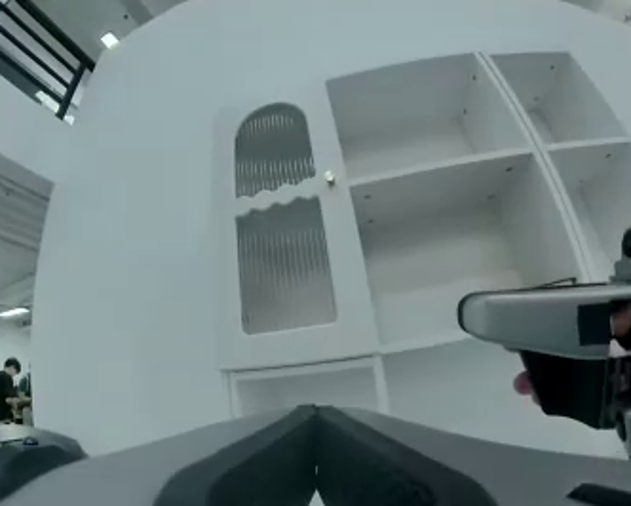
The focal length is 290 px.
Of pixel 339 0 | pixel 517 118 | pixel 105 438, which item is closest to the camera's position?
pixel 517 118

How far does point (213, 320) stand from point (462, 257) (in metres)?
0.717

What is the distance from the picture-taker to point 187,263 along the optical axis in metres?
0.898

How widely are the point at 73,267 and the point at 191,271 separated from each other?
0.758 m

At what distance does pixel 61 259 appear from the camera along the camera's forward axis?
3.785ft

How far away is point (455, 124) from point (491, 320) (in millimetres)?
889

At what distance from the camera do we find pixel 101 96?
1529 millimetres

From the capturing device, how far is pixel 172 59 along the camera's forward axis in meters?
1.363

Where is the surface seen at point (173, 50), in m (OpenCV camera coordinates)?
(-0.824, -1.201, 1.401)

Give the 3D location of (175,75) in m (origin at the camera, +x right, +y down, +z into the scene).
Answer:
(-0.724, -0.937, 1.289)

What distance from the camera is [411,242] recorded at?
73.9cm

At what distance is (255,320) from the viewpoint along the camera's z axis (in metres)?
0.520

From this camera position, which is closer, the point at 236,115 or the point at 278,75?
the point at 236,115

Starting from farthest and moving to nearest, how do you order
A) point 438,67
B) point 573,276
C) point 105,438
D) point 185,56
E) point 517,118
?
1. point 185,56
2. point 105,438
3. point 438,67
4. point 517,118
5. point 573,276

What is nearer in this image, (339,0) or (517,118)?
(517,118)

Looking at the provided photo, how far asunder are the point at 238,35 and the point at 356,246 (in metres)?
1.410

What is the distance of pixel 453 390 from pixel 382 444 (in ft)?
2.192

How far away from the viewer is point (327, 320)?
1.594 ft

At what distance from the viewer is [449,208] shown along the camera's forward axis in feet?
2.290

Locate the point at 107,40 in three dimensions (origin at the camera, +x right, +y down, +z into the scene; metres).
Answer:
(-2.571, -2.681, 2.661)

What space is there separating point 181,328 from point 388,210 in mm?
707

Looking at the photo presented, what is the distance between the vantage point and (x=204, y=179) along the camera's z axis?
98.3cm

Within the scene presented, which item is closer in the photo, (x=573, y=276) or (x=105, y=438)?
(x=573, y=276)
